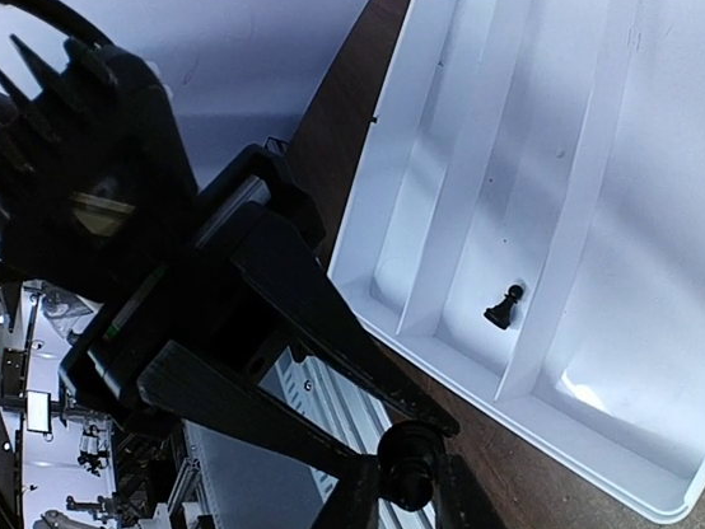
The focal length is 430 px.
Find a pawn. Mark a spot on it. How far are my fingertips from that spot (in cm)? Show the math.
Where the fingertips would meet: pixel (406, 474), depth ≈ 9.2 cm
Pawn: pixel (499, 316), depth ≈ 22.6 cm
Ahead = object depth - fingertip depth = 22.6 - 9.2 = 13.4 cm
Right of the fingertips ≈ 5.2 cm
Down from the fingertips ≈ -1.6 cm
Total distance = √(ahead² + right² + down²) = √(13.4² + 5.2² + (-1.6)²) = 14.5 cm
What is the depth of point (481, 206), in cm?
26.2
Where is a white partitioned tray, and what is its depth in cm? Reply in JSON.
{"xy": [584, 137], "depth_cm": 18.3}
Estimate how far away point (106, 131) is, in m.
0.049
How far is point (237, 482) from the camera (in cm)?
49.8
